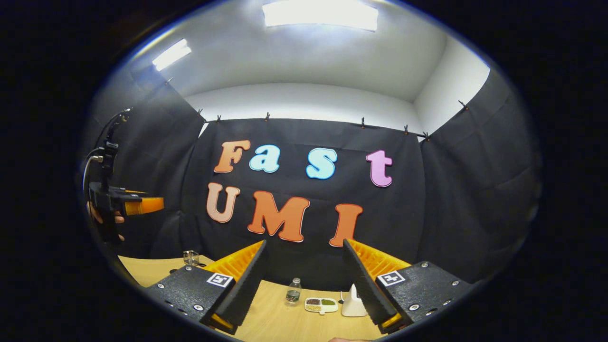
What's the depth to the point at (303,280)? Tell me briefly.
About 72.4 centimeters from the camera.
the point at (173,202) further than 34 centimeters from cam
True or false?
true
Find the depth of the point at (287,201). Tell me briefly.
I'd estimate 85.0 centimeters.
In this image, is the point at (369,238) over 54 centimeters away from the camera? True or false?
true
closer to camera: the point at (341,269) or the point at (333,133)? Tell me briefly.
The point at (341,269) is closer.
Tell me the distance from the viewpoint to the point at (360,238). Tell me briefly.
I'd say 74.7 centimeters.
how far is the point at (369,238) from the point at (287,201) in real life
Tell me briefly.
They're about 50.7 centimeters apart.
